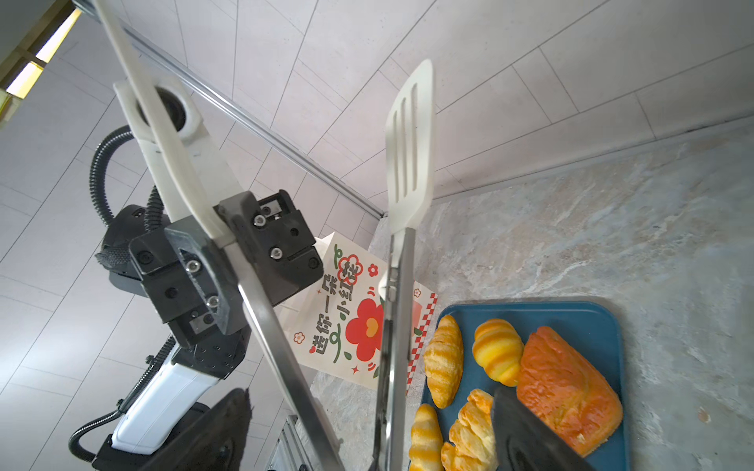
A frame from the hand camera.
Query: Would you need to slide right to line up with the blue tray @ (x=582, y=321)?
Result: Yep
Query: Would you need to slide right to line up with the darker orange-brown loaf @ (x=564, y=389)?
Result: Yep
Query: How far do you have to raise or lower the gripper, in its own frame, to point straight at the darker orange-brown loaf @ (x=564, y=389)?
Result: Down: 0.160 meters
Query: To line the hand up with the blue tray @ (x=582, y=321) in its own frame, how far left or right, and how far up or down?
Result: Right: 0.282 meters, down: 0.135 meters
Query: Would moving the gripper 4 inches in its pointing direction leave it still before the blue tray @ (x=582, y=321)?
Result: Yep
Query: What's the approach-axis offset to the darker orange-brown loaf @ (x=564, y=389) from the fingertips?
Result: About 0.127 meters
